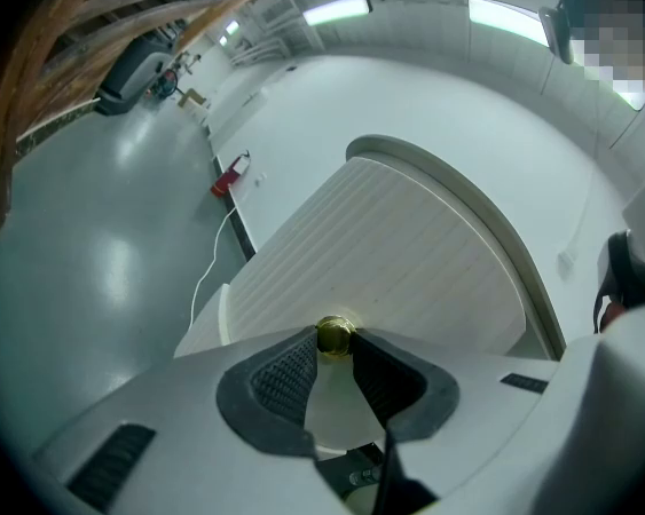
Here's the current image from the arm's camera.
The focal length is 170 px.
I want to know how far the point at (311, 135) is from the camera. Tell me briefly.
I'd say 117 centimetres.
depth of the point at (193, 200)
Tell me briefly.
Somewhere near 107 centimetres.
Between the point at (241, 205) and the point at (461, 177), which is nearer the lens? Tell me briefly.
I'd say the point at (461, 177).
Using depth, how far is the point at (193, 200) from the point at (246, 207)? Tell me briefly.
Somewhere around 41 centimetres.
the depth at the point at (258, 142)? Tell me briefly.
Depth: 147 centimetres.
